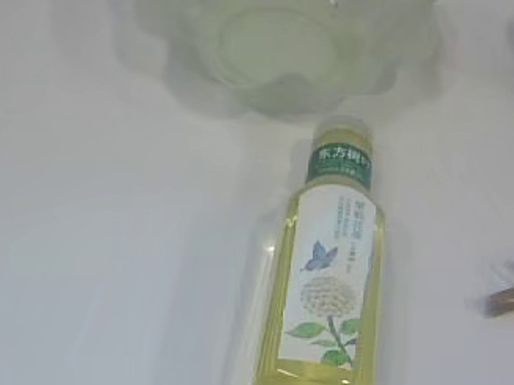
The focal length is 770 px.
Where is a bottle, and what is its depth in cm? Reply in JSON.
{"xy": [318, 348], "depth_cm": 37.6}
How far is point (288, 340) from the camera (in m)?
0.38
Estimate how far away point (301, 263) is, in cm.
40.6
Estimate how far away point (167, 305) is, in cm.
44.8
